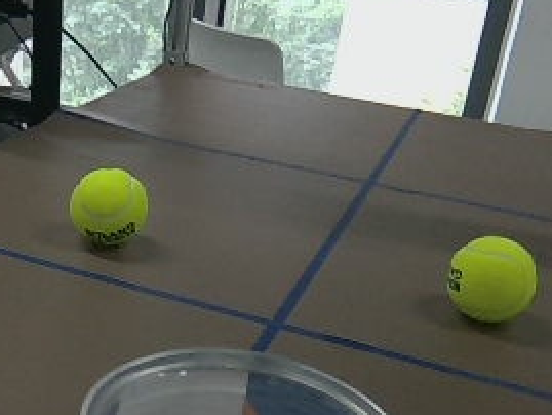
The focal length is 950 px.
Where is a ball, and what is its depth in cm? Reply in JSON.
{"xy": [493, 270], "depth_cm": 74.7}
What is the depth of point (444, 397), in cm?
66.2
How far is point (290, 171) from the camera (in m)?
1.085
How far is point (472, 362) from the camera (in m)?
0.710
